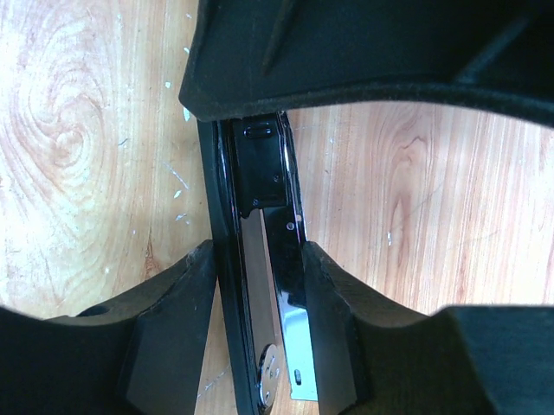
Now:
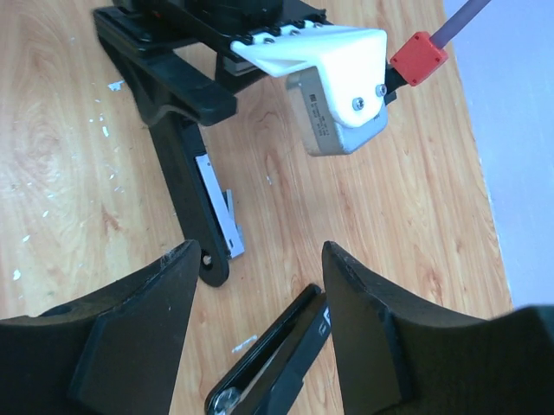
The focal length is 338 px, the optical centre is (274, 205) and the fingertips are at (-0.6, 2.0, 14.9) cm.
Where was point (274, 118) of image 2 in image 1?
[422, 148]
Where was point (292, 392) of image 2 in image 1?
out of view
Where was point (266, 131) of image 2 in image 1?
[406, 165]
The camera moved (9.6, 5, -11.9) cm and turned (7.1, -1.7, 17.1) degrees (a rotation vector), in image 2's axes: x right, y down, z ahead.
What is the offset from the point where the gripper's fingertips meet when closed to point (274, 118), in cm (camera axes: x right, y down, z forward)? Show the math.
Same point in image 1: (422, 148)
Lens distortion: small
Corrected for the turn = (422, 148) rotated by (-7.1, 1.7, -17.1) degrees = (414, 147)
Disparity in x = 414 − 274 = 140 px
Pixels from centre = 414 − 274 = 140 px
Depth = (focal length × move right − pixels from centre × move ahead) / disparity = (338 × 9.6 − 140 × (-11.9)) / 140 = (3244.8 − (-1666)) / 140 = 4910.8 / 140 = 35.1 cm
Right of the camera = (x − centre x) × depth / focal length = (274 − 274) × 35.1 / 338 = 0.0 cm
Down from the camera = (y − centre y) × depth / focal length = (118 − 205) × 35.1 / 338 = -9.0 cm
From the fingertips = (right, down, depth) − fingertips = (0.0, -9.0, 35.1) − (-0.6, 2.0, 14.9) = (0.6, -11.0, 20.2) cm
Is that point where the fingertips would close? no
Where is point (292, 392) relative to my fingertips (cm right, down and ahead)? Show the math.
Same point in image 1: out of view, so can't triangulate
Depth ≈ 26.1 cm
Right of the camera ≈ 1.4 cm
Down from the camera ≈ 14.7 cm
From the fingertips = (right, down, depth) − fingertips = (1.4, 14.7, 26.1) − (-0.6, 2.0, 14.9) = (2.0, 12.7, 11.2) cm
Is that point where the fingertips would close? no
